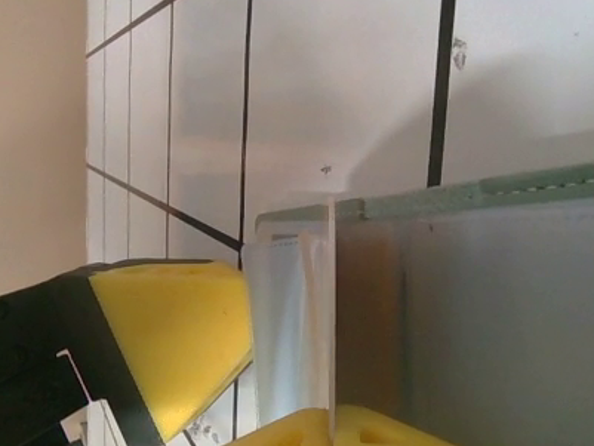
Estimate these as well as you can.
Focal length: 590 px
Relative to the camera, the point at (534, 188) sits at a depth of 8.7 centimeters.
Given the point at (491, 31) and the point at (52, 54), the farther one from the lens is the point at (52, 54).
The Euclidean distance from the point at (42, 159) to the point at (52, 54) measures 10.3 centimeters.
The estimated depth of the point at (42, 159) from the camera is 58.7 centimeters.
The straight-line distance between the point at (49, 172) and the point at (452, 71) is 55.8 centimeters.
